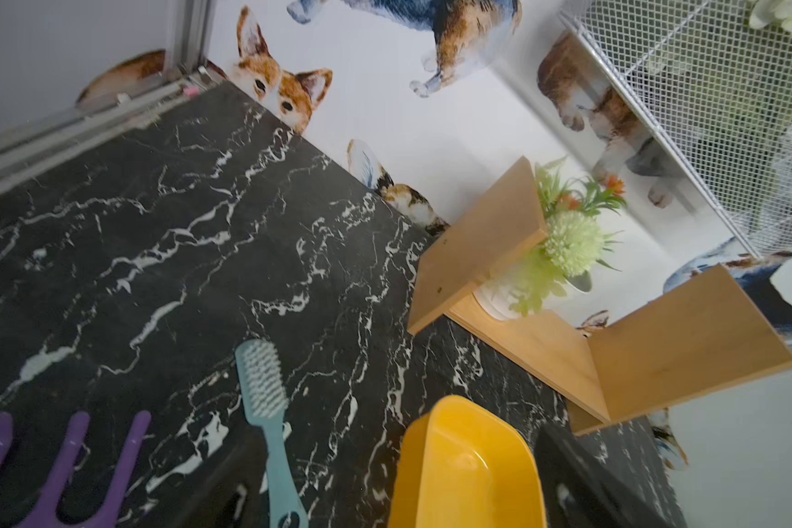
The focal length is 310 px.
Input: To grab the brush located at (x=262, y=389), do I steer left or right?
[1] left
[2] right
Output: 1
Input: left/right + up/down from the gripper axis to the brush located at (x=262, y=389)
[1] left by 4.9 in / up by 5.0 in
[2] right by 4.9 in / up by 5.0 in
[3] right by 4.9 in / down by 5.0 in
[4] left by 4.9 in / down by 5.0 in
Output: 4
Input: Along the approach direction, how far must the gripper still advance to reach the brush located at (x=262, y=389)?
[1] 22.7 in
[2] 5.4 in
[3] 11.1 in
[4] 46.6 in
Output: 2
